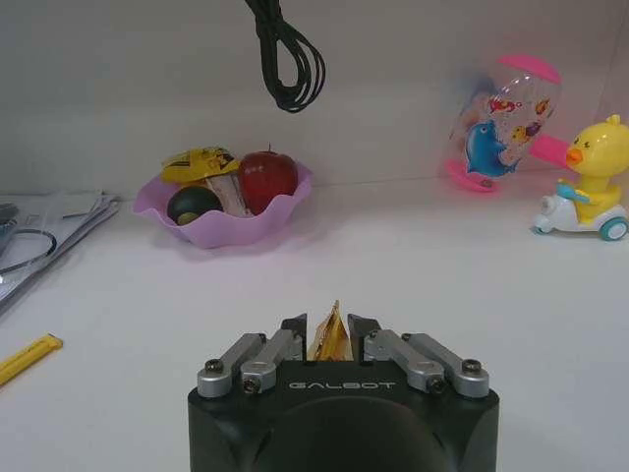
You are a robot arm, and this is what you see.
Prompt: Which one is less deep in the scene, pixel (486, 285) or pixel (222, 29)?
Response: Pixel (486, 285)

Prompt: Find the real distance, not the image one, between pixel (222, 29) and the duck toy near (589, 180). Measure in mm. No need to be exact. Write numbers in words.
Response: Four hundred sixty-three millimetres

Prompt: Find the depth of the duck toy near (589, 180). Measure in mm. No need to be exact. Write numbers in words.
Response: Three hundred ninety-four millimetres

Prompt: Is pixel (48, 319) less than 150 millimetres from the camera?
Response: Nope

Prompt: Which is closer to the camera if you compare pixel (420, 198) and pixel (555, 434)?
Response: Pixel (555, 434)

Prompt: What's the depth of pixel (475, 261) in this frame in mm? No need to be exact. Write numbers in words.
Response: Three hundred ninety millimetres

